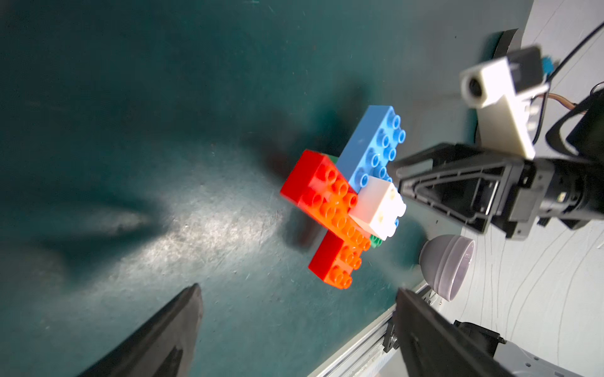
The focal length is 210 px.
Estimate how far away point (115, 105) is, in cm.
8.8
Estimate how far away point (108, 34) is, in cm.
8.2
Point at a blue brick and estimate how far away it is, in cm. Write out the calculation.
Position in the image: (370, 151)
Endpoints: (354, 189), (396, 114)
Size in pixels = √((396 − 354)² + (189 − 114)²) = 86 px
Real size ≈ 6.0 cm
Depth = focal length × real size ÷ size in pixels = 210 × 6.0 ÷ 86 = 14.7 cm
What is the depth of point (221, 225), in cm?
13.2
